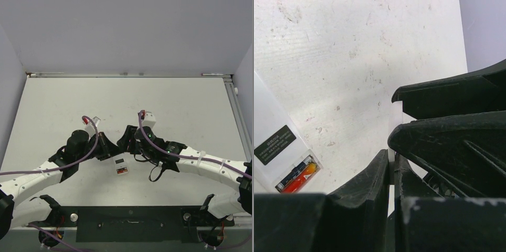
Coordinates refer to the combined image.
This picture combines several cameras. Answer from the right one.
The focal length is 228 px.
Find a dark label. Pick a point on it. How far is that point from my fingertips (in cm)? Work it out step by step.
Where the fingertips would meet: pixel (392, 154), depth ≈ 14.9 cm
Dark label: pixel (274, 144), depth ≈ 20.1 cm
Forward = object depth - fingertip depth = 20.1 - 14.9 = 5.2 cm
Right of the fingertips ≈ -10.8 cm
Down from the fingertips ≈ -0.3 cm
Straight-line distance = sqrt(forward^2 + right^2 + down^2) = sqrt(5.2^2 + (-10.8)^2 + (-0.3)^2) = 12.0 cm
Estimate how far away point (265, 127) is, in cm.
19.5
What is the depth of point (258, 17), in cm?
20.5
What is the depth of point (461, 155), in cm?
11.2
